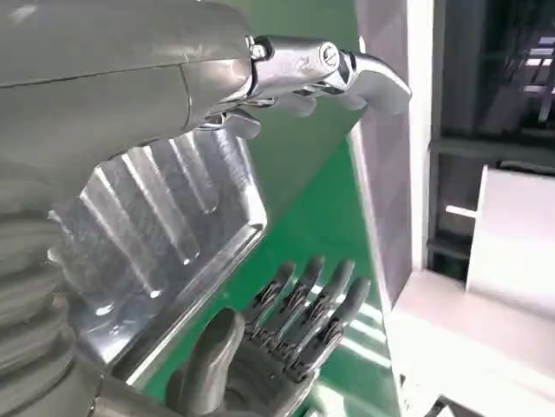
**Question:** Which is farther out, point (417,157) or point (539,251)? Answer in JSON.
**Answer:** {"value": "point (417,157)"}

**Question:** Which has the lower depth value, point (80,263) or point (441,164)? Answer in JSON.
**Answer:** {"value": "point (80,263)"}

**Question:** depth check: point (186,303) vs point (99,347), which is farther
Answer in JSON.
**Answer:** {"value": "point (186,303)"}

**Question:** distance from camera to point (228,142)? I need it in inches. Answer in JSON.
**Answer:** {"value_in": 13.4}

